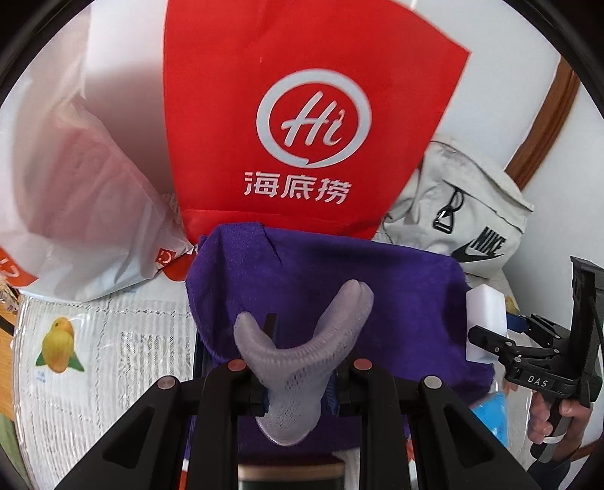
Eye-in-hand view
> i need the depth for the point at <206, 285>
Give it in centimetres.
19 cm
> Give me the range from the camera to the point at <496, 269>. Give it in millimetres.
329 mm
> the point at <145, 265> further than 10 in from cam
nope
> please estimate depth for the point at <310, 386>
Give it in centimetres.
8 cm
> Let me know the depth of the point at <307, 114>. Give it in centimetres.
14 cm
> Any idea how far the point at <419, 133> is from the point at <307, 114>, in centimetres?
10 cm
